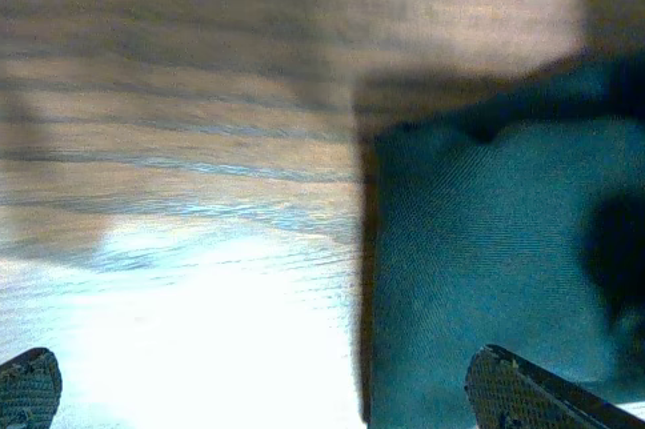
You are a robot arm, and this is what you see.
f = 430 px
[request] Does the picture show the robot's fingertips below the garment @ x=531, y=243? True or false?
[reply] True
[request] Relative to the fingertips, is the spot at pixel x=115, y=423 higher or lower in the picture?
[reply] Lower
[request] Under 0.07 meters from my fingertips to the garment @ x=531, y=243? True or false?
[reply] False
